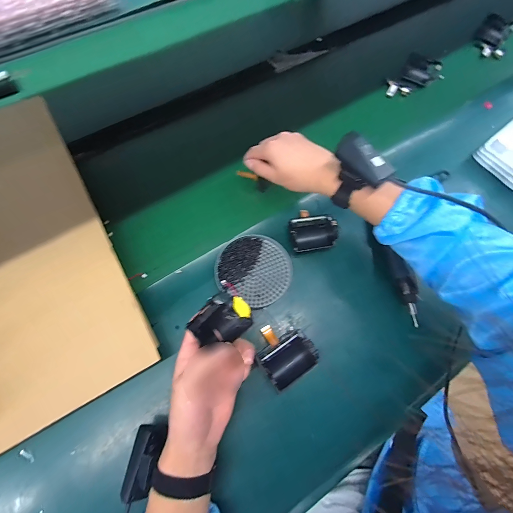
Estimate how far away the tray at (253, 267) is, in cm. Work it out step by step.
Edges: (214, 271), (292, 271)
True span ≈ 12.4 cm
Span in pixels = 292 - 214 = 78 px
Focal length ≈ 280 px
Depth = focal length · true span / span in pixels = 280 · 12.4 / 78 = 44.5 cm
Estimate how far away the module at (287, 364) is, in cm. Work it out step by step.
Edges: (266, 374), (312, 342)
True span ≈ 7.8 cm
Span in pixels = √((312 - 266)² + (374 - 342)²) = 56 px
Depth = focal length · true span / span in pixels = 280 · 7.8 / 56 = 39.0 cm
